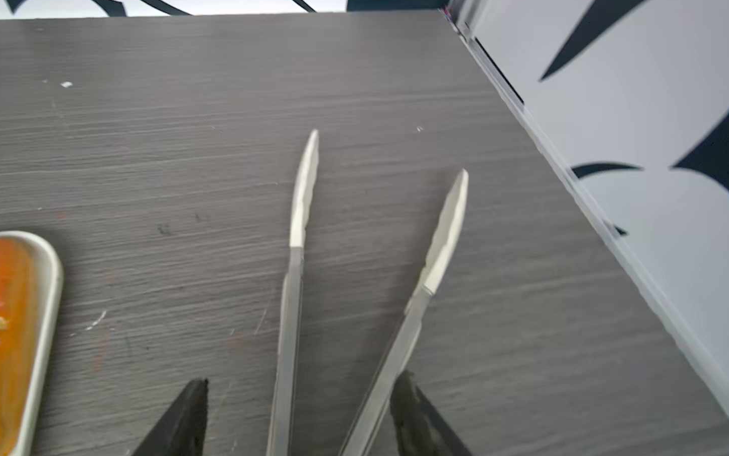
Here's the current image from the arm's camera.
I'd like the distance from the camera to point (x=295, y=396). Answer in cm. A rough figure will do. 17 centimetres
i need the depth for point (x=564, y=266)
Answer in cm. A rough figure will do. 26 centimetres
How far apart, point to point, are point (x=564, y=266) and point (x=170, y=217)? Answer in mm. 264 millimetres
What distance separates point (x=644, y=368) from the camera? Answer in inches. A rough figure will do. 9 inches
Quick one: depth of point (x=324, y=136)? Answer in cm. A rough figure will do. 27 centimetres
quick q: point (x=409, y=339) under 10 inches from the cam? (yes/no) yes
